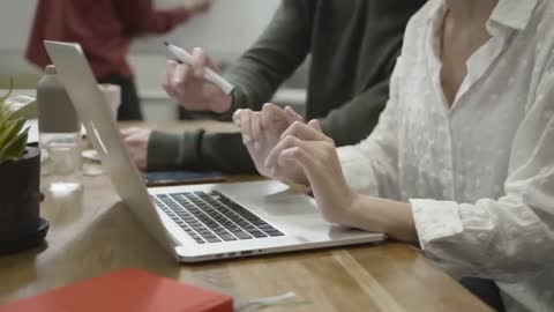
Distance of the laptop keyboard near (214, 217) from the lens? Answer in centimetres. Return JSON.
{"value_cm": 121.1}

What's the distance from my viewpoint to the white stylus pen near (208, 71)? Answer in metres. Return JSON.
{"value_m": 1.486}

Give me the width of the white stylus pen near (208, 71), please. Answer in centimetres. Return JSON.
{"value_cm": 1.3}

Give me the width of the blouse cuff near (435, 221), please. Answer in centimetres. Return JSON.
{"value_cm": 5.7}

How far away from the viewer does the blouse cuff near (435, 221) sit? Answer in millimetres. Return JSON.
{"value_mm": 1171}

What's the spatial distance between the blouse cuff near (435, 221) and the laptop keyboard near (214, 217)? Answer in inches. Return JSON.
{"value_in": 9.6}

